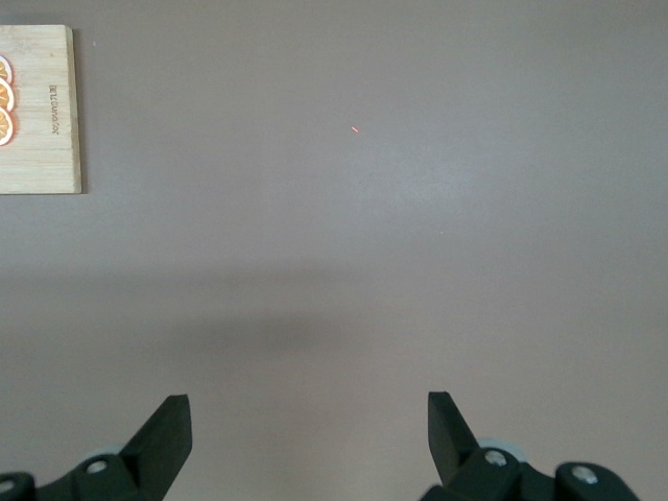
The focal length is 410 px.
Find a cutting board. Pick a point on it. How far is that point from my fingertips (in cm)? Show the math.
Where the fingertips would meet: pixel (310, 399), depth ≈ 16.4 cm
Cutting board: pixel (39, 110), depth ≈ 57.7 cm
Ahead = object depth - fingertip depth = 57.7 - 16.4 = 41.3 cm
Right of the fingertips ≈ -41.8 cm
Down from the fingertips ≈ -26.5 cm
Straight-line distance = √(ahead² + right² + down²) = √(41.3² + (-41.8)² + (-26.5)²) = 64.5 cm
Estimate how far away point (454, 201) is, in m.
0.583
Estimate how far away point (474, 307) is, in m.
0.596
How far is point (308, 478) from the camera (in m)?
0.633
